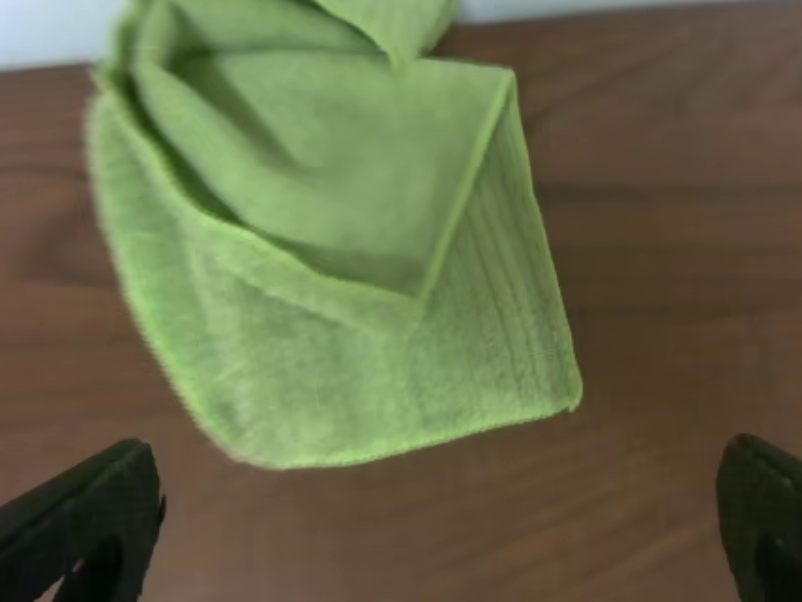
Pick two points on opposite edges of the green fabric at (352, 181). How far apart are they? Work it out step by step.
True span ≈ 16.9 cm
Opposite edges: (107, 235), (523, 144)
Span in the image = √((523 - 107)² + (235 - 144)²) = 426 px
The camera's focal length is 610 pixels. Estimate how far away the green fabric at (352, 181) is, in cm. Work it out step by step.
Distance = focal length × true span / span in the image = 610 × 16.9 / 426 = 24.2 cm
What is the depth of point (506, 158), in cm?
25.3
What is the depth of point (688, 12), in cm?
29.3
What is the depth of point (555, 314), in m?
0.234
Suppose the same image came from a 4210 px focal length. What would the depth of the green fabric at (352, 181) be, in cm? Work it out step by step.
Distance = focal length × true span / span in the image = 4210 × 16.9 / 426 = 167.0 cm
